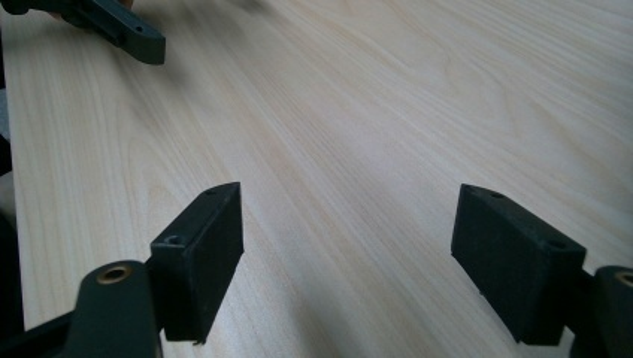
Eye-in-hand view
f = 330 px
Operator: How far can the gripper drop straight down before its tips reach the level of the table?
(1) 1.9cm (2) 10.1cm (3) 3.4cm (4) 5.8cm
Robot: (3) 3.4cm
